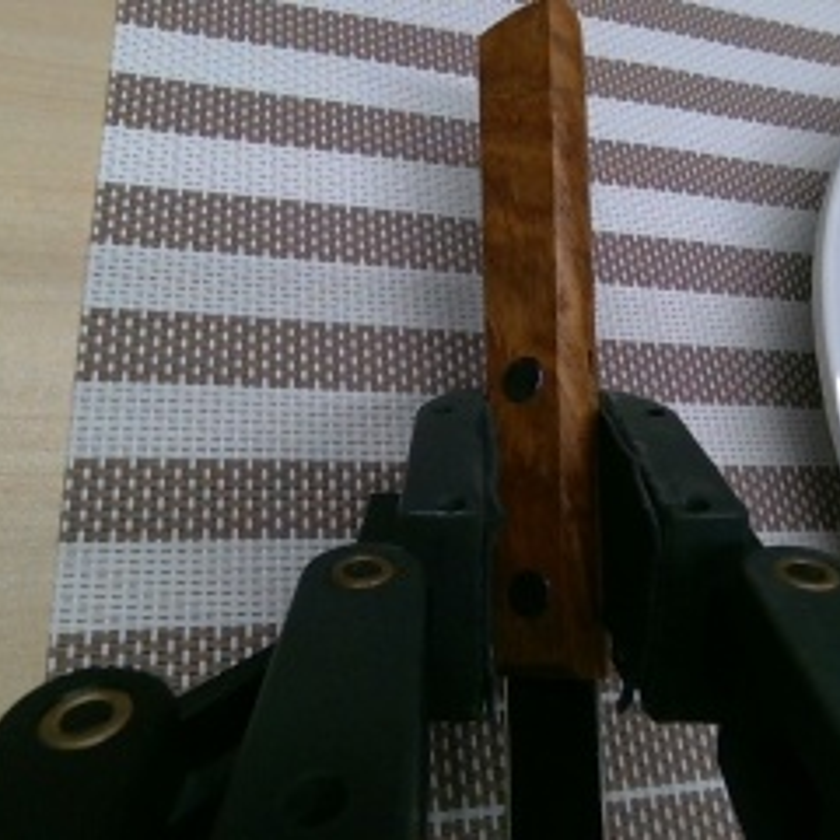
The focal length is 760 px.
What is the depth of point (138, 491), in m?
0.101
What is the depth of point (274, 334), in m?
0.115
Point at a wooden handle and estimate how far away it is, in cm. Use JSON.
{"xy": [533, 113], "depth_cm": 9.8}
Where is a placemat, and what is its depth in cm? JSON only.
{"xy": [281, 299], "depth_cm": 11.8}
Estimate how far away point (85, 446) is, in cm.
10.2
